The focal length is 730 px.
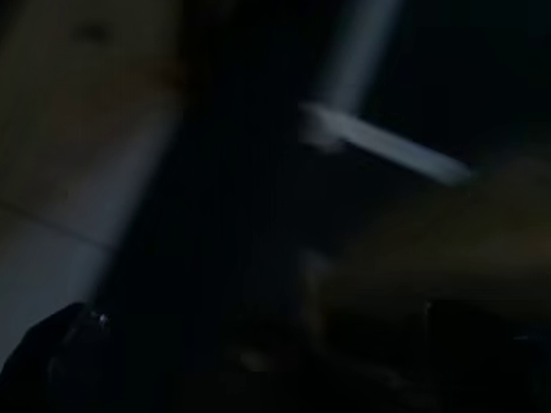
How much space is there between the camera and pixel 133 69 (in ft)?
2.799

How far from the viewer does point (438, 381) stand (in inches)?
3.85

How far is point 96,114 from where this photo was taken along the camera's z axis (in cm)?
83.3

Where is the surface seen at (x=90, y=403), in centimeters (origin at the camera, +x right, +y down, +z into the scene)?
(-2.3, 2.5, 8.9)

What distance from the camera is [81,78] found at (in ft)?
2.756

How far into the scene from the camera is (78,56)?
84.6 centimetres

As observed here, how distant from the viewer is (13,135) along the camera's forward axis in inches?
32.01

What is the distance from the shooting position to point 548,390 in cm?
8.3

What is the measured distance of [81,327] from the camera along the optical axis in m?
0.093

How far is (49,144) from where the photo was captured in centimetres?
81.7

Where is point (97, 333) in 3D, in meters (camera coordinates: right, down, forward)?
(-0.025, 0.018, 0.101)

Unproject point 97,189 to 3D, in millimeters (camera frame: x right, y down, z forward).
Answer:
(-200, -19, 810)
